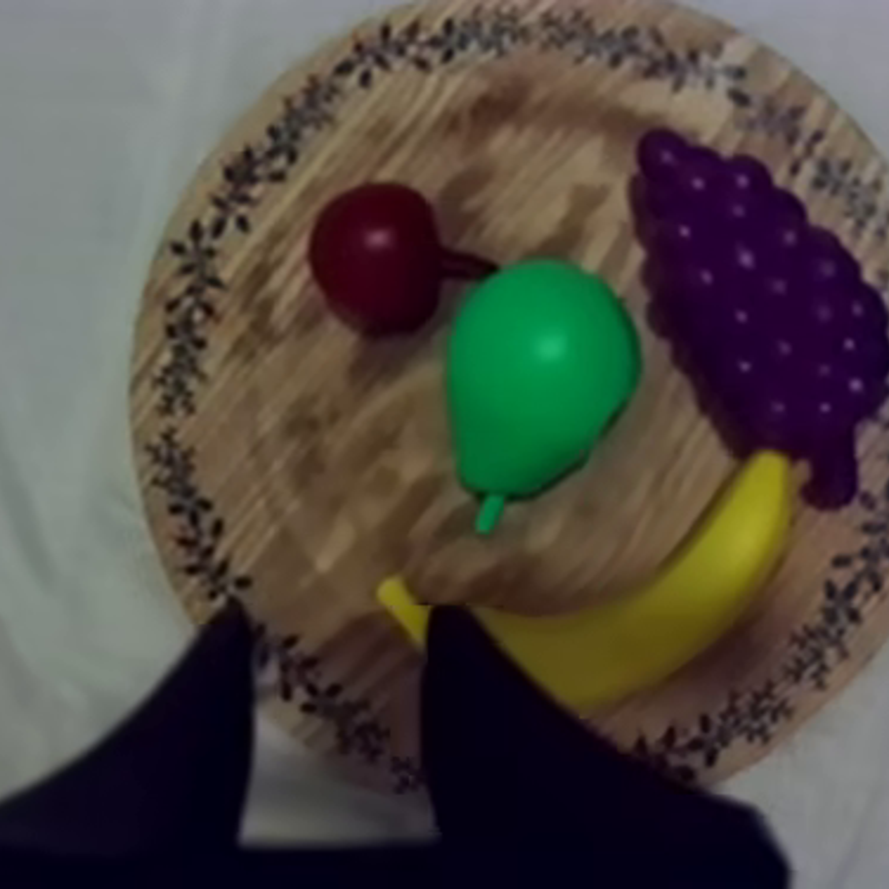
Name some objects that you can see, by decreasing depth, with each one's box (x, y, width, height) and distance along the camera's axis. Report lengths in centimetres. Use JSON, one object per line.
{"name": "red cherry", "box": [307, 182, 190, 154], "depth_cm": 31.3}
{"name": "yellow banana", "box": [376, 452, 416, 260], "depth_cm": 29.4}
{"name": "green pear", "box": [444, 260, 197, 274], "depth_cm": 27.6}

